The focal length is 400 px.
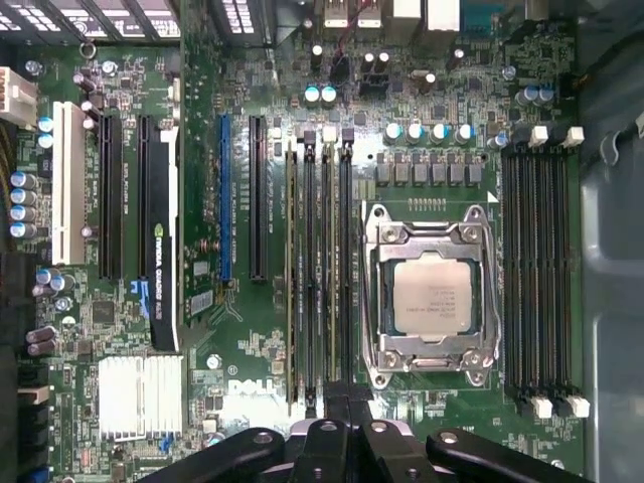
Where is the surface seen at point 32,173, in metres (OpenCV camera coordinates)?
(-0.160, -0.041, 0.220)

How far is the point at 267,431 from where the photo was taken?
108 millimetres

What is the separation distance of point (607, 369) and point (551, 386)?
1.20 inches

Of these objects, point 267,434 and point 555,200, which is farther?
point 555,200

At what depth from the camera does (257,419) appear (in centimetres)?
22.2

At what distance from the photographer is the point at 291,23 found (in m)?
0.22

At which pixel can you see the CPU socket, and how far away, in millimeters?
(430, 292), 219 millimeters

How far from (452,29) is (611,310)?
17.0 centimetres

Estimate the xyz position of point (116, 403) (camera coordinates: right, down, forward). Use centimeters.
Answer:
(-10.8, 8.3, 21.0)

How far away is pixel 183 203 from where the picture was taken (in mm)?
153

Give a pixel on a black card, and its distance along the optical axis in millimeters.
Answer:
(165, 242), 154 millimeters

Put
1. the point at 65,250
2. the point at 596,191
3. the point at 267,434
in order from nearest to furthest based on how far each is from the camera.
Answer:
1. the point at 267,434
2. the point at 65,250
3. the point at 596,191

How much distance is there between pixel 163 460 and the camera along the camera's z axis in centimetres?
22.0

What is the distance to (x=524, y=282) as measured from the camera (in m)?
0.23

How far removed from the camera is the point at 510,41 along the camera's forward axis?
22.9 centimetres

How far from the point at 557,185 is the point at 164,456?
27.0 centimetres

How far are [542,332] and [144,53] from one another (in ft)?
0.91

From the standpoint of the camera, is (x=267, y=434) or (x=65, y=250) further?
(x=65, y=250)

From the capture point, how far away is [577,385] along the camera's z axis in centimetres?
22.5
